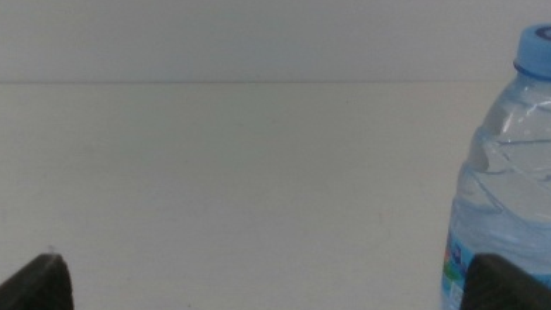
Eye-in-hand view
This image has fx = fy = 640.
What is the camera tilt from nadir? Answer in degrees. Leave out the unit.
59
